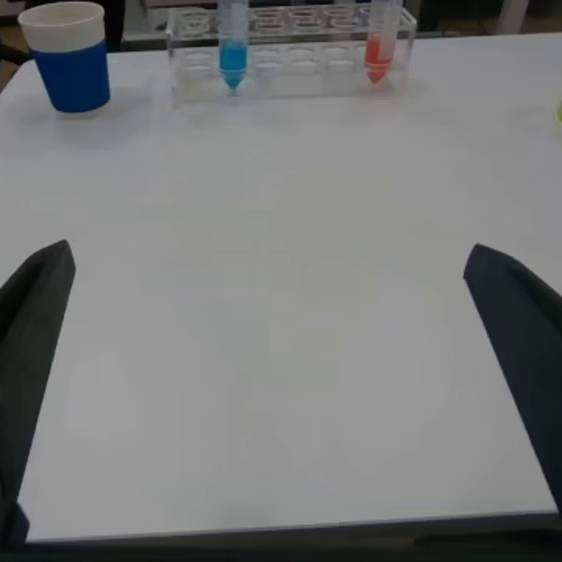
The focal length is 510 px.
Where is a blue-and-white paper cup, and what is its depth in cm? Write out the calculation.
Location: (74, 77)
Opposite edges: (34, 59), (104, 54)
Apparent span = √((104 − 34)² + (59 − 54)²) = 70 px
Physical span ≈ 6.5 cm
Distance from the camera = focal length × physical span / apparent span = 510 × 6.5 / 70 = 47.4 cm
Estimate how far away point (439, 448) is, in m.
0.238
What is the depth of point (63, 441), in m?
0.248
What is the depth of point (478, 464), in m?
0.232
